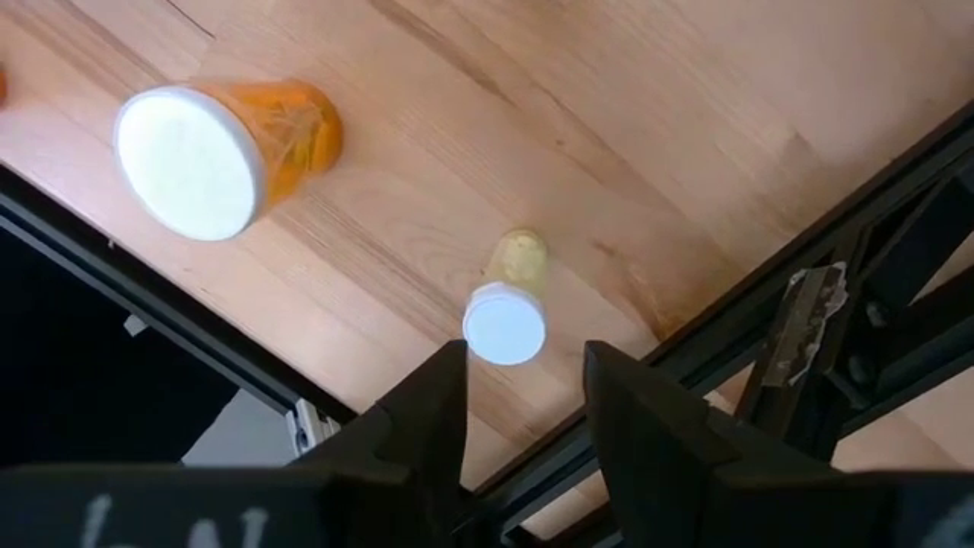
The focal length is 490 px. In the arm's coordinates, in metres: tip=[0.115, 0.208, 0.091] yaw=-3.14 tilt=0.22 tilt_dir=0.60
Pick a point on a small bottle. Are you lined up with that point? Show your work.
Small bottle: pixel (506, 312)
Where the gripper would land: (557, 207)
Gap right in the picture ≈ -0.011 m
Gap up in the picture ≈ -0.012 m
Picture right, in the arm's axes = (cos(yaw), sin(yaw)) = (cos(-3.14), sin(-3.14)) = (-1.000, -0.002)
Picture up, in the arm's axes = (-sin(yaw), cos(yaw)) = (0.002, -1.000)
Move = gap right * picture right + gap up * picture up = -0.011 * (-1.000, -0.002) + (-0.012) * (0.002, -1.000) = (0.011, 0.012) m
Target = tip + move = (0.115, 0.208) + (0.011, 0.012) = (0.126, 0.220) m
Length of the move = sqrt(0.011^2 + 0.012^2) = 0.016 m
Lined up (within 0.02 m)? 0.016 < 0.02, so yes
